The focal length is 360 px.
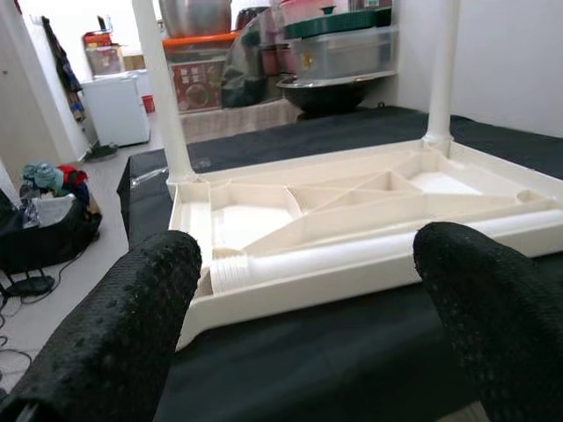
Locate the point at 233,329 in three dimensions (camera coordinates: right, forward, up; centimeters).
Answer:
(-4.3, 28.6, -9.5)

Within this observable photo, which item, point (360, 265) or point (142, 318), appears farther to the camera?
point (360, 265)

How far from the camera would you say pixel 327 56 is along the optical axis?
1082 mm

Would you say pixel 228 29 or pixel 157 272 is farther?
pixel 228 29

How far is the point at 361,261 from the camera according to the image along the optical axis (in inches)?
11.42

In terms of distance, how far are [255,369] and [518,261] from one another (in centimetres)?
21.8

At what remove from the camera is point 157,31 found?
18.26 inches

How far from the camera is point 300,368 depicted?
25.0cm

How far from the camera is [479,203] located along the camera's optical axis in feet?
1.321

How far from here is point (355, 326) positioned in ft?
0.900

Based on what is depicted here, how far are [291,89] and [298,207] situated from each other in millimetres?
833

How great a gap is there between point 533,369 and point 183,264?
76 mm

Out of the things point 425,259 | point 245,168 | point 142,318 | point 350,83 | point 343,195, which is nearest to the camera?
point 142,318

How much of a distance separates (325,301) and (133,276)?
237 millimetres

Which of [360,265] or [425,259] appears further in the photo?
[360,265]

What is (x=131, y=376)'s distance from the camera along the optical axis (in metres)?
0.063

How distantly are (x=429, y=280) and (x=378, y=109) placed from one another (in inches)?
40.15

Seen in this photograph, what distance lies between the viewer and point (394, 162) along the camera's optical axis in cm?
58.7

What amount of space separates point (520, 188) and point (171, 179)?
0.487m

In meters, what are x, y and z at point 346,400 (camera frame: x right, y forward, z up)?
(0.040, 0.245, -0.131)

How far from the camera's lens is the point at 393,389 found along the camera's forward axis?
25.5cm

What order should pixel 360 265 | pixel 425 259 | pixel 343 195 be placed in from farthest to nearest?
1. pixel 343 195
2. pixel 360 265
3. pixel 425 259

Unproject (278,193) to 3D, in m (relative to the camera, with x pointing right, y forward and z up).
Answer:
(-0.012, 0.508, 0.023)
